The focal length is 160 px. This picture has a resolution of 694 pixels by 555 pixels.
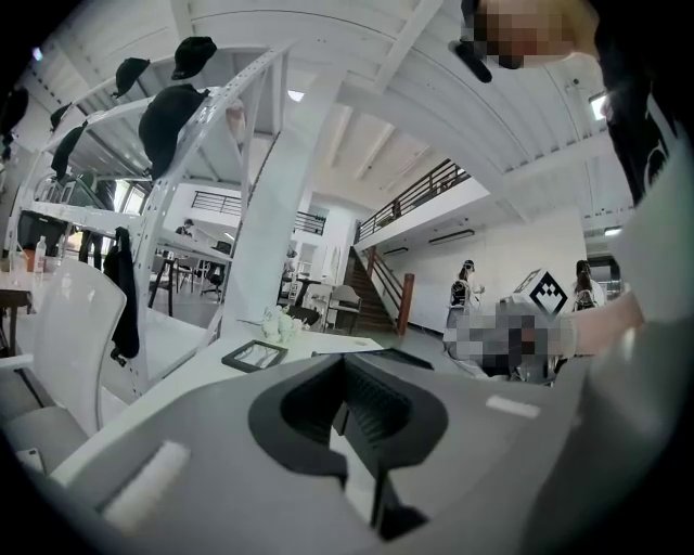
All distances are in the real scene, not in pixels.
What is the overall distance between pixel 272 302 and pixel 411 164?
533.5cm

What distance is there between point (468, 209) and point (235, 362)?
334.3cm

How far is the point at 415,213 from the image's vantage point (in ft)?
11.022

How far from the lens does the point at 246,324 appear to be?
574mm

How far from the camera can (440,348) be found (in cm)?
248.4

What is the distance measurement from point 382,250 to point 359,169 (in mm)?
2942

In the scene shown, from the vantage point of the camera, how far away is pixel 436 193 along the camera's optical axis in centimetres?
318.6

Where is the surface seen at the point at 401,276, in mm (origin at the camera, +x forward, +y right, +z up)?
(5047, 1863, -83)

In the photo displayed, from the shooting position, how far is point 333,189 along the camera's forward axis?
5511 mm

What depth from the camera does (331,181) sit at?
209.90 inches

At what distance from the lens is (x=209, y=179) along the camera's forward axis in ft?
2.291

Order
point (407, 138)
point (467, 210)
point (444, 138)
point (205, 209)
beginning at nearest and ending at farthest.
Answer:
point (444, 138) < point (467, 210) < point (407, 138) < point (205, 209)

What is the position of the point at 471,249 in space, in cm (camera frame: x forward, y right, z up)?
(306.8, 283.5, 54.6)

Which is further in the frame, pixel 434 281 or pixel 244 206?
pixel 434 281

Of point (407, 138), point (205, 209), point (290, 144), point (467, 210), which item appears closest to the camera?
point (290, 144)

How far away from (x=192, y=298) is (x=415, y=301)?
5.190m

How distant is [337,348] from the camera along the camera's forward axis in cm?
56.8

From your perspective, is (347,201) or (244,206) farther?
(347,201)

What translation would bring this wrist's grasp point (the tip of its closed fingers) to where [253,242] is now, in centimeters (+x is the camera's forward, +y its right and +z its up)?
(55.8, -41.1, 19.7)

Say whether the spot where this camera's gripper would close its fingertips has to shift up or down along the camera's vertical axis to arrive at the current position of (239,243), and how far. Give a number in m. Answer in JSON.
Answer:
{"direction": "up", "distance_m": 0.192}

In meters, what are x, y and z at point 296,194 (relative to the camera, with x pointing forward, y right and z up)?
(0.727, -0.227, 0.387)

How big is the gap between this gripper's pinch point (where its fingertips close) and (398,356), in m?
0.348

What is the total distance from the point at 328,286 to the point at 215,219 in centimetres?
467.2

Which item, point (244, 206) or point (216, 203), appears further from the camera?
point (216, 203)

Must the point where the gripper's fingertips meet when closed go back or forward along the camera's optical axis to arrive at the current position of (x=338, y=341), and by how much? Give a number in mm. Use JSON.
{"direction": "forward", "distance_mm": 534}

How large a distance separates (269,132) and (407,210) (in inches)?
166.16

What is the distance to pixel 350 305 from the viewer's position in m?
2.749
